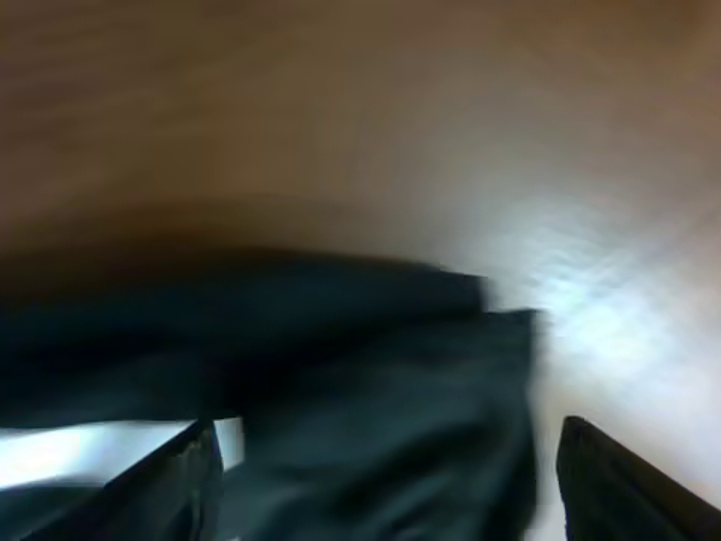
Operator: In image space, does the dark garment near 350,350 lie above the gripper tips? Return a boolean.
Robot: True
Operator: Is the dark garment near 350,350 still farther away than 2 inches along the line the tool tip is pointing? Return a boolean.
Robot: True
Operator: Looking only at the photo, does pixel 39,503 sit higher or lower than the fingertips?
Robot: Lower
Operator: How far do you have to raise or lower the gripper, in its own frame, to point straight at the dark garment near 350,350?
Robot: Down: 1.5 inches
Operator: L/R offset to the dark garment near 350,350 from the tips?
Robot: Left: 0.6 inches
